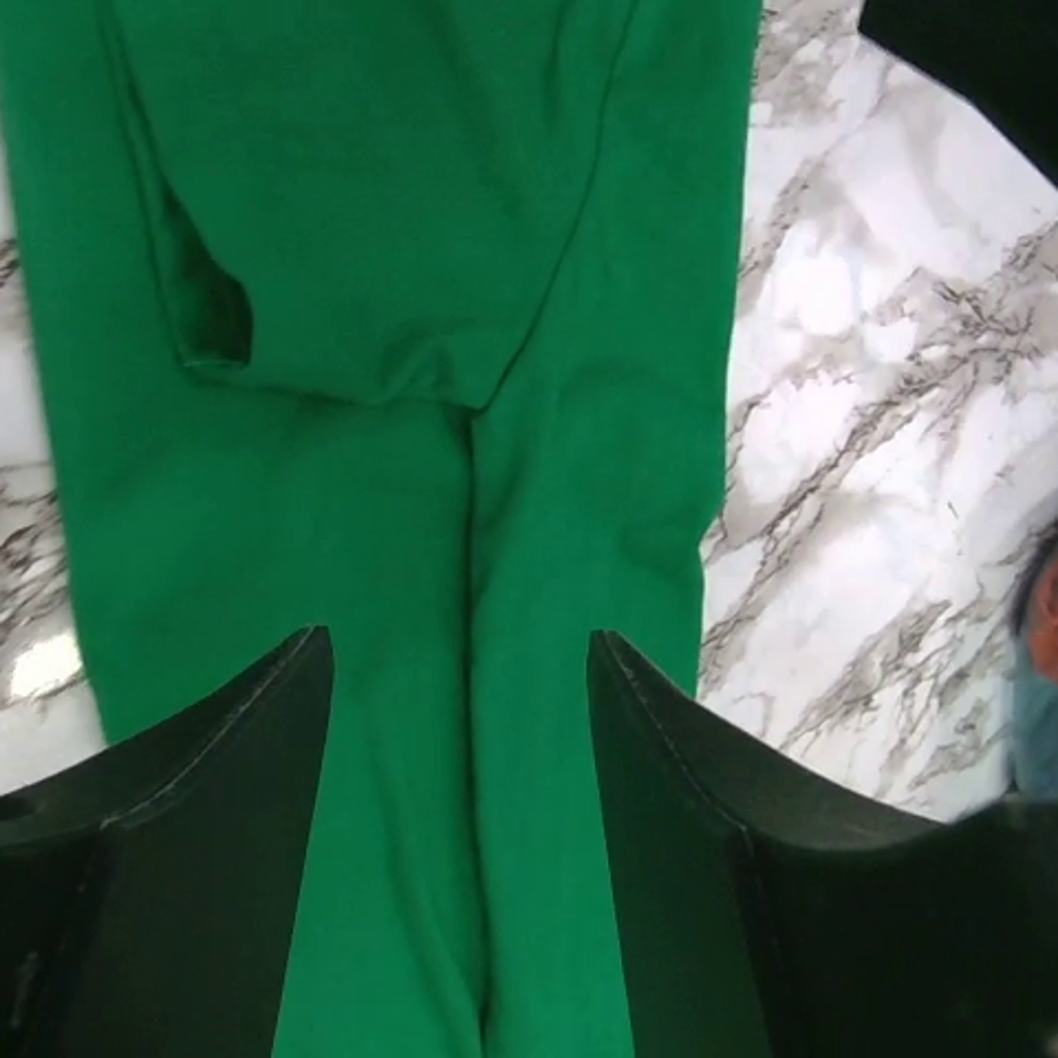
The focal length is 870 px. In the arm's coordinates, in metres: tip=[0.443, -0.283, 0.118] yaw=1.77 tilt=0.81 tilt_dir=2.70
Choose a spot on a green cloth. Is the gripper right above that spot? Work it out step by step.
Green cloth: at (457, 208)
Where the gripper would land: (283, 538)
Offset right in the picture: about 0.048 m
Offset up in the picture: about 0.082 m
Picture right, in the arm's axes = (cos(yaw), sin(yaw)) = (cos(1.77), sin(1.77)) = (-0.198, 0.980)
Picture up, in the arm's axes = (-sin(yaw), cos(yaw)) = (-0.980, -0.198)
Move = offset right * picture right + offset up * picture up = 0.048 * (-0.198, 0.980) + 0.082 * (-0.980, -0.198) = (-0.090, 0.031) m
Target = tip + move = (0.443, -0.283) + (-0.090, 0.031) = (0.353, -0.252) m
Distance to move = sqrt((-0.090)^2 + 0.031^2) = 0.095 m
Lined up (within 0.02 m)? 0.095 >= 0.02, so no
